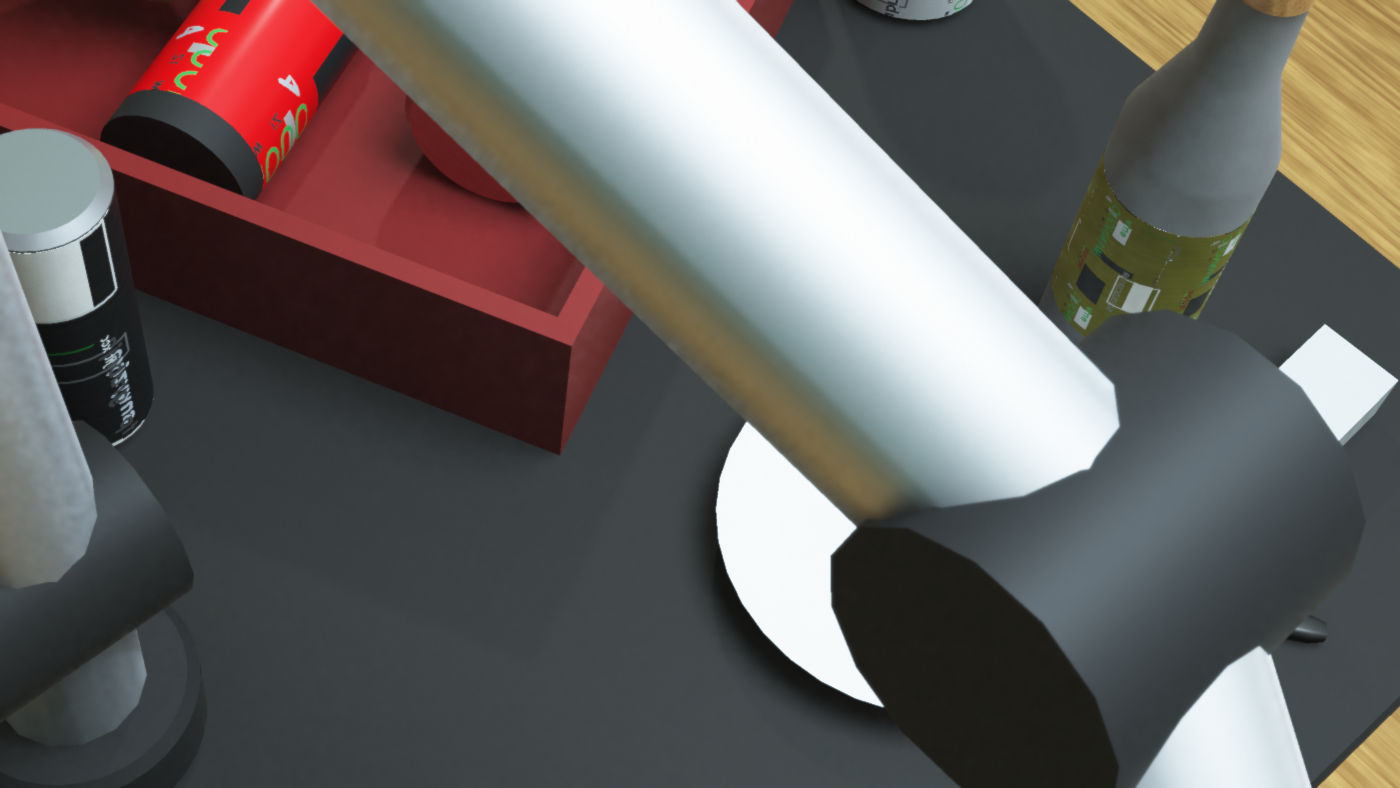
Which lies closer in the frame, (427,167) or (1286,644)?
(1286,644)

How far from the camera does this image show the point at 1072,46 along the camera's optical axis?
37.67 inches

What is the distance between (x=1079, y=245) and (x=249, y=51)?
1.103ft

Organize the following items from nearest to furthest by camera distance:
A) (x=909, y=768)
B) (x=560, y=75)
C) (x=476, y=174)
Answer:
1. (x=560, y=75)
2. (x=909, y=768)
3. (x=476, y=174)

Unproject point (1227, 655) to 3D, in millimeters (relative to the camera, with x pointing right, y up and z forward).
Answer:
(88, -43, 339)

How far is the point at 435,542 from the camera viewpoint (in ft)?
2.531

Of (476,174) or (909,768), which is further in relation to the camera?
(476,174)

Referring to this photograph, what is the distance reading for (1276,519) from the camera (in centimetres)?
34.2

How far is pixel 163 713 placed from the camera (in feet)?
2.243

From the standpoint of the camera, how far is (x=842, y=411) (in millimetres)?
332

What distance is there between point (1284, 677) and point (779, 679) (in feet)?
0.644

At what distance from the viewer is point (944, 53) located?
94.5 centimetres

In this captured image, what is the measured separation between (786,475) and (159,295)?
0.261 m

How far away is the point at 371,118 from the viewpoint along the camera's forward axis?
2.886 ft

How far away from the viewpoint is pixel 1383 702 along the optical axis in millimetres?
780

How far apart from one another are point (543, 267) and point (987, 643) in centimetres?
53.1

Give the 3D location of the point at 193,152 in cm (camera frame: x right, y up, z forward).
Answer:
(-19.7, 9.4, 79.2)
